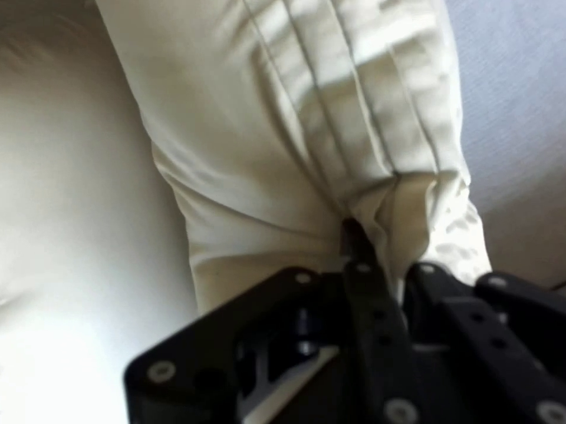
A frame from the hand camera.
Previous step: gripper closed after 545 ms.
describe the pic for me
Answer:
A black gripper pinches the fabric of a shiny cream cushion with pleated lines, with paler soft surfaces on either side.
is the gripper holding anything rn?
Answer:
Yes, it's pinching a fold of cream fabric on a cushion.
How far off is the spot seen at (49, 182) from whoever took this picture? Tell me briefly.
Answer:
The camera is 9.1 in from the spot seen at (49, 182).
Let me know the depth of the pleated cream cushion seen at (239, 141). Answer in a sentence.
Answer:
The camera is 6.2 in from the pleated cream cushion seen at (239, 141).
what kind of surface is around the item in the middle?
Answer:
Soft, pale grey upholstery-like fabric
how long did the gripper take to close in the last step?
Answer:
It took 545 ms to close.
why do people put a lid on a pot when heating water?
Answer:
The lid traps heat, so the water boils faster.
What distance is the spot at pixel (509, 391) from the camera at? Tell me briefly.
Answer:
It's roughly 2.9 in from the lens.
